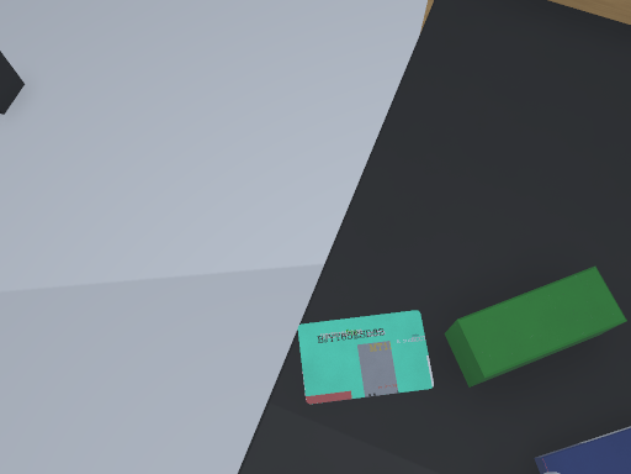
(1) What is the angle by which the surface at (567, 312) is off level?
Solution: approximately 0°
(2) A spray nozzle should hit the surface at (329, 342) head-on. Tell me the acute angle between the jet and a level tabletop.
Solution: approximately 90°
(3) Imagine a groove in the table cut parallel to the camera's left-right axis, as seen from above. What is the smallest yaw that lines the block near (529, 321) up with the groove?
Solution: approximately 21°
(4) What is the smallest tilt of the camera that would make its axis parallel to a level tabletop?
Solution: approximately 69°
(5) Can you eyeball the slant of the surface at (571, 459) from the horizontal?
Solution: approximately 0°
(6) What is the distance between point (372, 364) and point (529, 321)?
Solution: approximately 0.11 m
